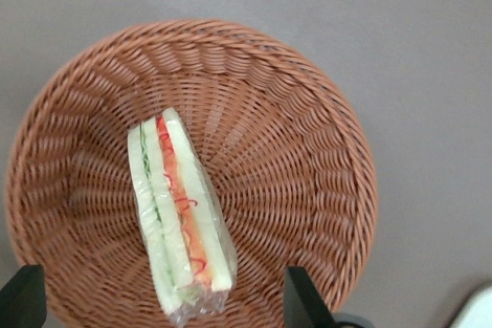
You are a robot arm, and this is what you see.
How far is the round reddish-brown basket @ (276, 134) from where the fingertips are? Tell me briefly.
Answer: Around 8.3 inches, I'd say.
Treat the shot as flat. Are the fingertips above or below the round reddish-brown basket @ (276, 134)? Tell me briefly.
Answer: In the shot, the fingertips are below the round reddish-brown basket @ (276, 134).
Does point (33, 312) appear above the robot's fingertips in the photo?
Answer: No.
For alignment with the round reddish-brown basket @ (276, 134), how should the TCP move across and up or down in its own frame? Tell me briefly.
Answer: Move the gripper 3.2 inches right and 1.1 inches up.
